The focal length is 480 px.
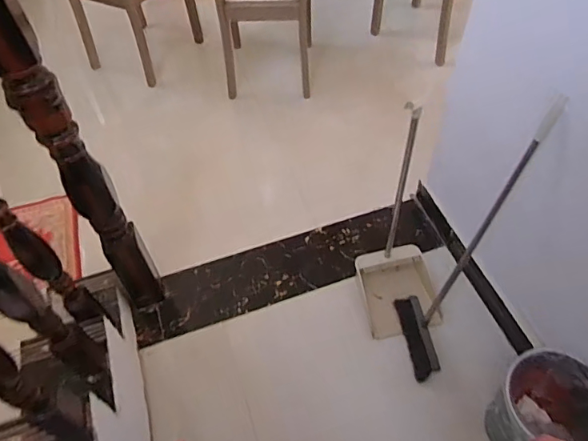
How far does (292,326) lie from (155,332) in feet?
1.353

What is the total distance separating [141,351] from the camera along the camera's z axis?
1.372 metres

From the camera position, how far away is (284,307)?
1479mm

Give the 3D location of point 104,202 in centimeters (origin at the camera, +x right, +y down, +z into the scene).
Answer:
(-44.5, -4.3, 114.5)

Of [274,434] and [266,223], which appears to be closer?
[274,434]

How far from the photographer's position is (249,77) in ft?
6.787

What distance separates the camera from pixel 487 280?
1.395m

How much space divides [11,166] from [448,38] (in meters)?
1.903

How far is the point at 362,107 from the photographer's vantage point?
205.6 centimetres

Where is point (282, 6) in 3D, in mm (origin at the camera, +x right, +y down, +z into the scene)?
(-43, -793, 1791)

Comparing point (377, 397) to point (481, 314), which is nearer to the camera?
point (377, 397)

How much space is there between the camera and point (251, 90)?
81.61 inches

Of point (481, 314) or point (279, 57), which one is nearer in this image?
point (481, 314)

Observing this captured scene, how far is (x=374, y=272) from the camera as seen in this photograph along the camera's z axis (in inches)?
59.08

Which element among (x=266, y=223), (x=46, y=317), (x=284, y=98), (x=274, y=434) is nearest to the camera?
(x=46, y=317)

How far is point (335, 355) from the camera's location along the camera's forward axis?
136.6cm

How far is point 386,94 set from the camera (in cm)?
206.7

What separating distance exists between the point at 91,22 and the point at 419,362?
6.138ft

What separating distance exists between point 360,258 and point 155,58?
56.68 inches

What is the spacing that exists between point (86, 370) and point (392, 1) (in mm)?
1993

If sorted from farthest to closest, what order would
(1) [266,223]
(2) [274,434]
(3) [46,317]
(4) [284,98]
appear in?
(4) [284,98], (1) [266,223], (2) [274,434], (3) [46,317]

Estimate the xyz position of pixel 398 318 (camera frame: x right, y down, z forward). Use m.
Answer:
(0.313, 0.293, 1.417)

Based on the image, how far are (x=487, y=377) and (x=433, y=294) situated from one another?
0.922 ft
